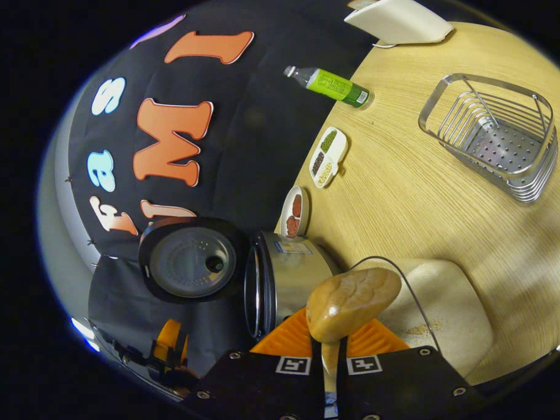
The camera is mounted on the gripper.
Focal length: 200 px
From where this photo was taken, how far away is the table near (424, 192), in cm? about 20 centimetres
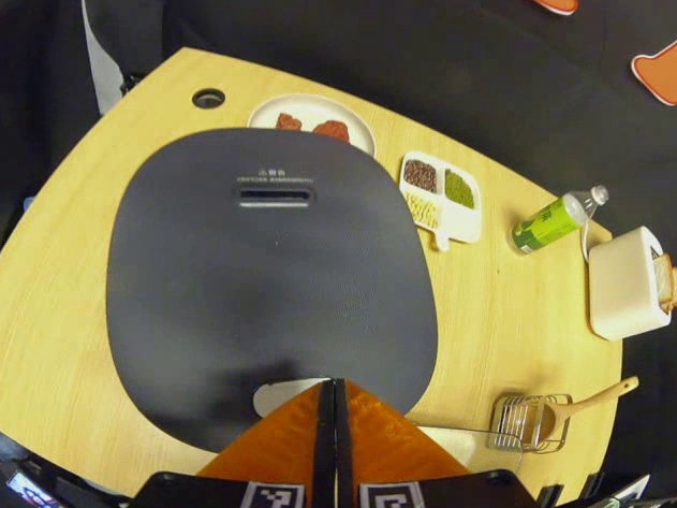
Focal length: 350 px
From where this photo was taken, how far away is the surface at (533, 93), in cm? about 46 centimetres
